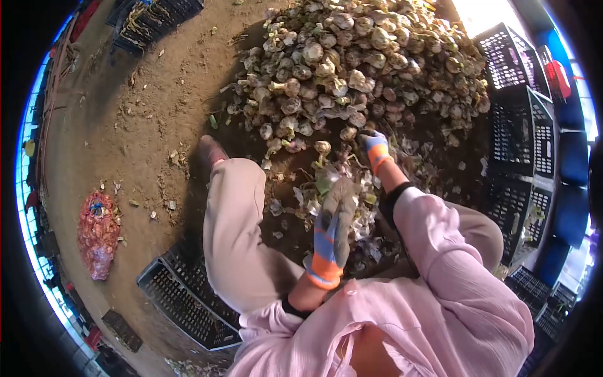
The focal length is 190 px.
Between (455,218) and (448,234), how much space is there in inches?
1.27

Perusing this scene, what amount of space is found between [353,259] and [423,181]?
0.388m

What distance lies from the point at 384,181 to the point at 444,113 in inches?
16.97

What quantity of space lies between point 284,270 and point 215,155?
15.98 inches

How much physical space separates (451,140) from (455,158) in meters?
0.081

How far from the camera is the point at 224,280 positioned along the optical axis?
252 mm

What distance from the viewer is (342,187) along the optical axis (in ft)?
0.947

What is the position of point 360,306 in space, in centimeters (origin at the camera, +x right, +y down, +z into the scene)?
(5.9, 13.9, 18.8)

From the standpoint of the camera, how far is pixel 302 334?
0.657ft

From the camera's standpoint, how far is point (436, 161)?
0.611 meters

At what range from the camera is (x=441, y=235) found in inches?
9.63

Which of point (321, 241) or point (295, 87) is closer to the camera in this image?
point (321, 241)

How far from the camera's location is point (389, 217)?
1.263ft

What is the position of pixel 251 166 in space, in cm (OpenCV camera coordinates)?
(-16.8, -5.8, 52.9)

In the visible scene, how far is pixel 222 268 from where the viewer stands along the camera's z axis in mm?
257

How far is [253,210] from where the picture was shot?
1.357 ft

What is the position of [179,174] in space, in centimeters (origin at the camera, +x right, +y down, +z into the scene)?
(-50.6, -4.8, 61.7)

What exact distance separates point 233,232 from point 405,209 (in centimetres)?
31.1

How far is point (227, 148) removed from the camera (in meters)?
0.608
